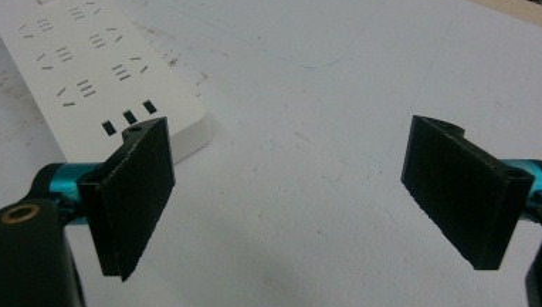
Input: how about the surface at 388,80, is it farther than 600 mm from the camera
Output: no
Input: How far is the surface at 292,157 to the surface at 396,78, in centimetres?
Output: Around 12.4 cm, point to point.
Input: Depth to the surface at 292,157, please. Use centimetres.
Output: I'd estimate 22.0 cm.
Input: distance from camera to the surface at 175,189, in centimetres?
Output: 20.1 cm or so.
